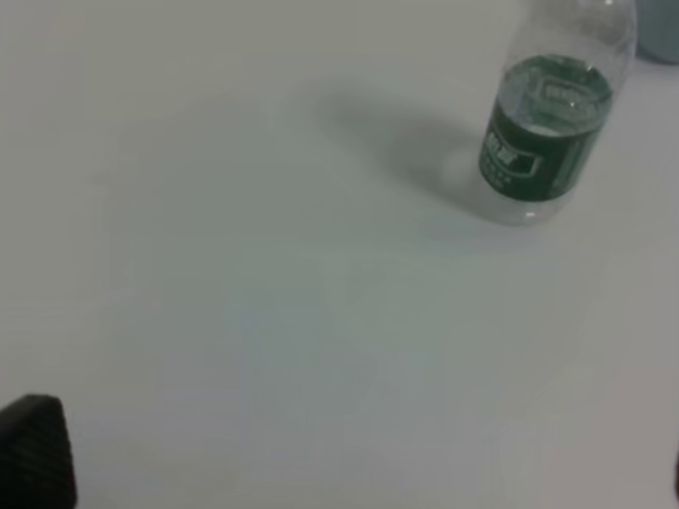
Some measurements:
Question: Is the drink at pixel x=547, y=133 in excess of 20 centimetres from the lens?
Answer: yes

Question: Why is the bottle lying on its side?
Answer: The bottle isn't on its side; it is standing upright.

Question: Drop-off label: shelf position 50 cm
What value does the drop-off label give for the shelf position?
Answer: The label gives a shelf position of 50 cm.

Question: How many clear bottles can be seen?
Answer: Just one

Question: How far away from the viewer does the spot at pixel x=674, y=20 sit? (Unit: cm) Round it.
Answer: 49

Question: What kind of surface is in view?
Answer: A plain, pale, smooth surface

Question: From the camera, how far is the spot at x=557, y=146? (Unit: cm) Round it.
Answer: 36

